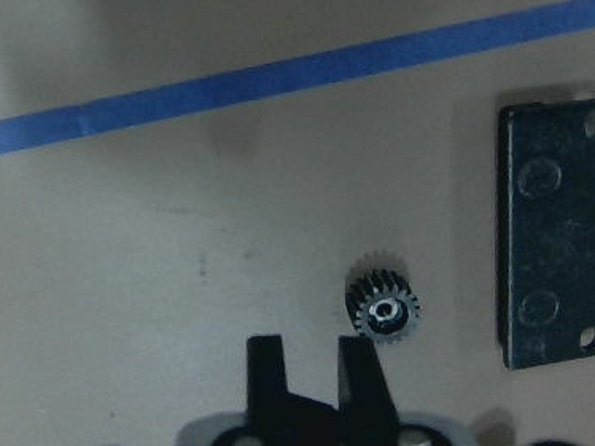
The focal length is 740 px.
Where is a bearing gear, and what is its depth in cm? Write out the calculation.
Location: (381, 298)
Edges: (362, 275), (400, 336)
Apparent span = √((400 - 362)² + (336 - 275)²) = 72 px
Physical span ≈ 2.2 cm
Distance = focal length × physical span / apparent span = 740 × 2.2 / 72 = 22.6 cm
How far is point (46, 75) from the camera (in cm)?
20.7
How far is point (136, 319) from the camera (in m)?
0.231
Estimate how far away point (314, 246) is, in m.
0.233
